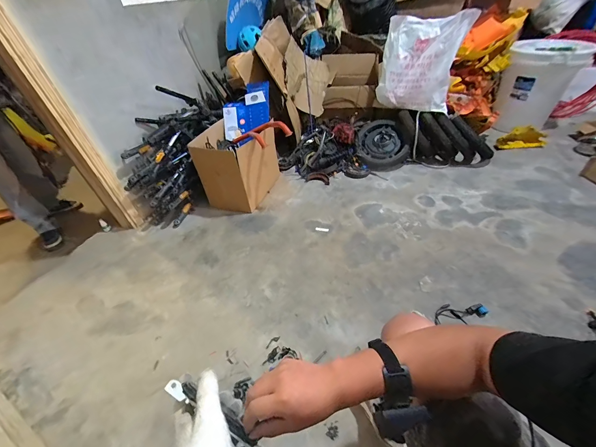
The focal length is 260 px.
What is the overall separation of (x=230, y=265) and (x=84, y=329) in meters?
0.606

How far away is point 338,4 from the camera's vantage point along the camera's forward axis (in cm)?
223.4

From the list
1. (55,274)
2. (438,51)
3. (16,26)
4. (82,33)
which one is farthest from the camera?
(438,51)

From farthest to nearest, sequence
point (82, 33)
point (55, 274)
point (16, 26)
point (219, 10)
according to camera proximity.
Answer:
point (219, 10) → point (55, 274) → point (82, 33) → point (16, 26)

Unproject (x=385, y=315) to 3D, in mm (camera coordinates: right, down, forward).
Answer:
(332, 351, 992)

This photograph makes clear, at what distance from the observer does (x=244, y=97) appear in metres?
1.646

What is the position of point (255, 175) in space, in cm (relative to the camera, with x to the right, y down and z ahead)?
(-23.4, -26.1, 143.7)

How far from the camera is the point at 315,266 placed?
3.955 feet

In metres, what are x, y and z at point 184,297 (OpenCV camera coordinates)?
(-0.478, 0.315, 1.105)

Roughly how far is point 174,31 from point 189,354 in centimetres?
166.3

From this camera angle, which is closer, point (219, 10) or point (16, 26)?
point (16, 26)

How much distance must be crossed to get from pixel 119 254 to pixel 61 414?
2.270 ft

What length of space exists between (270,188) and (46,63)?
1097mm

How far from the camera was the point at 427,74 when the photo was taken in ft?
5.129

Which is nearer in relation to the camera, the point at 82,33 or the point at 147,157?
the point at 82,33

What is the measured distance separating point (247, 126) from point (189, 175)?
46.1 centimetres

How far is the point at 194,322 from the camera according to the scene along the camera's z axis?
3.388 feet

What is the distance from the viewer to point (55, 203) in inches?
71.86

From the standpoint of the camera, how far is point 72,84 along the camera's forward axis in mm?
1100

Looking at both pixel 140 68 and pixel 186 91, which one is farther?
pixel 186 91

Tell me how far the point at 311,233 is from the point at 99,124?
44.28 inches

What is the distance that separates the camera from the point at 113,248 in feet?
4.446

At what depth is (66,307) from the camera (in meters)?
1.126
